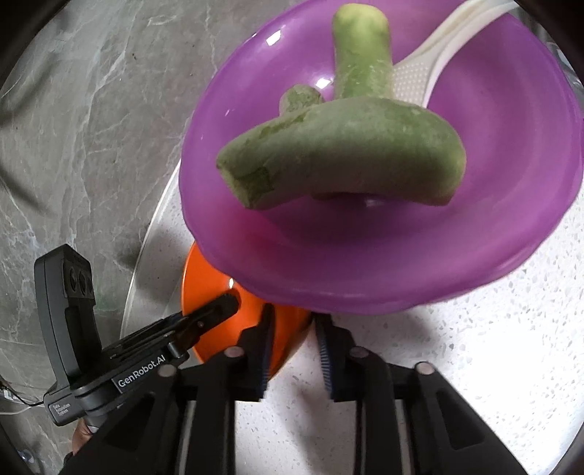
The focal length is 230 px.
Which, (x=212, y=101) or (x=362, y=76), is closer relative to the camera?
(x=362, y=76)

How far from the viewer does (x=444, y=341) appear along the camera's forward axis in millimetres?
84

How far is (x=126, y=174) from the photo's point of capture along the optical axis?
14.8cm

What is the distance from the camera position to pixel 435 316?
89mm

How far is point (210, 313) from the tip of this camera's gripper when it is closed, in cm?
7.1

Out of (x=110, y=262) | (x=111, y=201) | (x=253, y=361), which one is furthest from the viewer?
(x=110, y=262)

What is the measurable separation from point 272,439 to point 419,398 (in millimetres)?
146

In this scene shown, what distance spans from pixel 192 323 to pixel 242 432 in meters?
0.119

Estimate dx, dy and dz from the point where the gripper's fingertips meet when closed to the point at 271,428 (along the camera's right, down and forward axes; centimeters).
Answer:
(-1.8, 10.2, 0.7)

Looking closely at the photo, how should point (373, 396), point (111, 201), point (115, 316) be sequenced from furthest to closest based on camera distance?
point (115, 316), point (111, 201), point (373, 396)

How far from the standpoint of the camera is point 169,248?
0.713 feet

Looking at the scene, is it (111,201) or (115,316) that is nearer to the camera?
(111,201)

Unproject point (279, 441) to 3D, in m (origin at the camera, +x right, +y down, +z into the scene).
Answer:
(-0.011, 0.148, 0.130)

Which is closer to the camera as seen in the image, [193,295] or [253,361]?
[253,361]

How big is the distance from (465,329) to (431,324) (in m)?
0.018

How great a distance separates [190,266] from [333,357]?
0.447ft

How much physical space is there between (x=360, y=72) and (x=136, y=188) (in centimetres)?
19.8

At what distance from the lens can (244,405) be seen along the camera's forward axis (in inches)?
6.22

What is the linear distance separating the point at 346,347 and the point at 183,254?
212 mm

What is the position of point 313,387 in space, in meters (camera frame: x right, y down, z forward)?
(0.012, 0.085, 0.122)

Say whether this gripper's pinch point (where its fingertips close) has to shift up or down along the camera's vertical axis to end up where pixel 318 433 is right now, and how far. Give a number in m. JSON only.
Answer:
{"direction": "down", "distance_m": 0.084}

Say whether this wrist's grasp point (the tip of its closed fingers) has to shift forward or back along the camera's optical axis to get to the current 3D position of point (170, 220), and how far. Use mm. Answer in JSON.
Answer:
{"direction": "forward", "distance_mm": 66}

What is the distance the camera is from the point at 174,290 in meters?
0.256

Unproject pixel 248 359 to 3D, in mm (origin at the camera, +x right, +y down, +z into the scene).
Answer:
(-17, 40, 76)

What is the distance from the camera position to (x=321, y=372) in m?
0.121

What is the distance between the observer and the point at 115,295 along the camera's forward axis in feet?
0.741

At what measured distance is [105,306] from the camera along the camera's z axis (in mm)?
226
